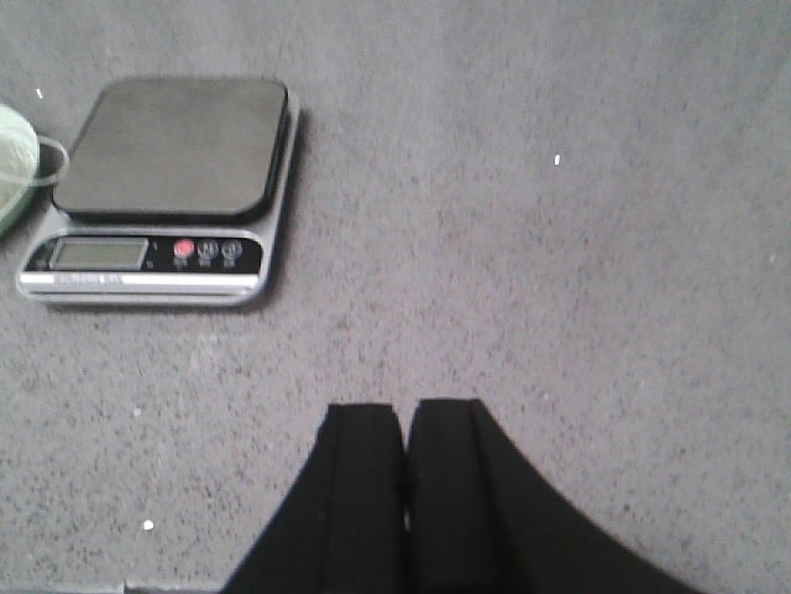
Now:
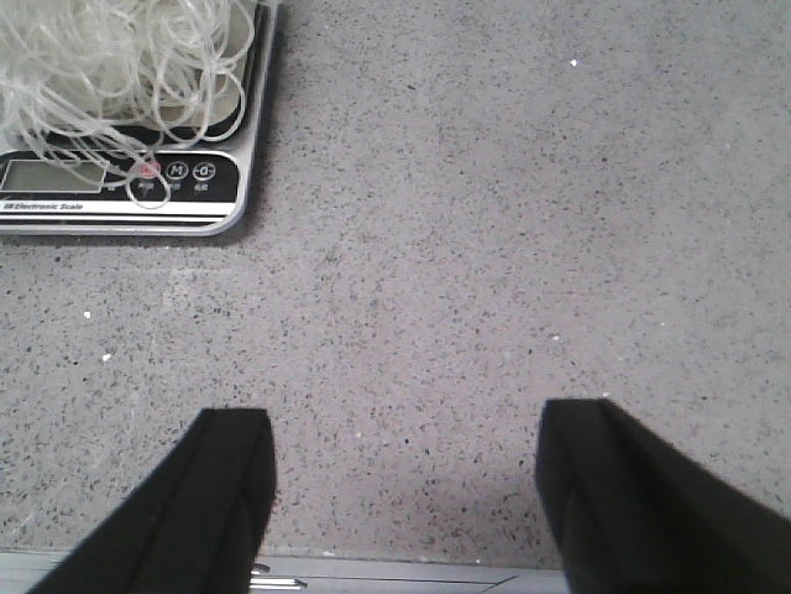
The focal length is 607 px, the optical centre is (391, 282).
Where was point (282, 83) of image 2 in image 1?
[301, 175]
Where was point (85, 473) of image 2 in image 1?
[114, 517]
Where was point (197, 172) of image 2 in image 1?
[225, 250]
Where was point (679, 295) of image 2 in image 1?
[657, 358]
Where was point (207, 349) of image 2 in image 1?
[228, 405]
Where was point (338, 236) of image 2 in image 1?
[348, 306]
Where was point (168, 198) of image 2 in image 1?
[199, 273]
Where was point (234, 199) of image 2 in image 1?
[257, 274]
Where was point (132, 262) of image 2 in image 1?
[164, 329]
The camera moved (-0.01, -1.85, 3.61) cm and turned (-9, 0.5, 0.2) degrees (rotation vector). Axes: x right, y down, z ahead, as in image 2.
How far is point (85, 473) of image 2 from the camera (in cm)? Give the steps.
In image 1: (114, 517)
Lens distortion: small
With the camera's turn undone = (114, 517) rotated by (9, -0.5, -0.2) degrees = (121, 414)
Shift in y = 414 - 473 = -59 px
Pixels from centre = 414 - 282 = 132 px
Depth = (focal length × move down - pixels from centre × move ahead) / shift = (607 × (-1.85) - 132 × 3.61) / (-59) = (-1122.95 - 476.52) / (-59) = -1599.47 / (-59) = 27.1 cm
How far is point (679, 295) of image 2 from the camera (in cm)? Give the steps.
In image 1: (657, 358)
Lens distortion: small
With the camera's turn undone = (657, 358) rotated by (9, -0.5, -0.2) degrees = (649, 261)
Shift in y = 261 - 295 = -34 px
Pixels from centre = 261 - 282 = -21 px
Depth = (focal length × move down - pixels from centre × move ahead) / shift = (607 × (-1.85) - (-21) × 3.61) / (-34) = (-1122.95 - (-75.81)) / (-34) = -1047.14 / (-34) = 30.8 cm
